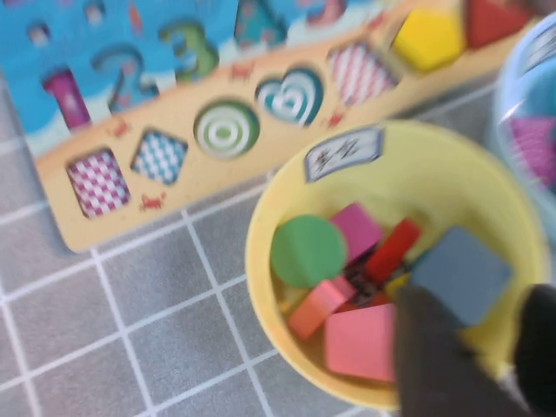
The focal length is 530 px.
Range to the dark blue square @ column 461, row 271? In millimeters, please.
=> about 216 mm
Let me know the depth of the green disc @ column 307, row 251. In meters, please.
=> about 0.229 m
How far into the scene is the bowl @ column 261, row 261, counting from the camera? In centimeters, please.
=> about 22.3 cm
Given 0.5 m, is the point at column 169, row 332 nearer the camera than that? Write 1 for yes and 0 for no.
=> 1
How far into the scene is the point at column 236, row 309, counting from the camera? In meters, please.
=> about 0.248 m
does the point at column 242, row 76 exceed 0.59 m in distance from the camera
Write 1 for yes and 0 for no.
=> 0
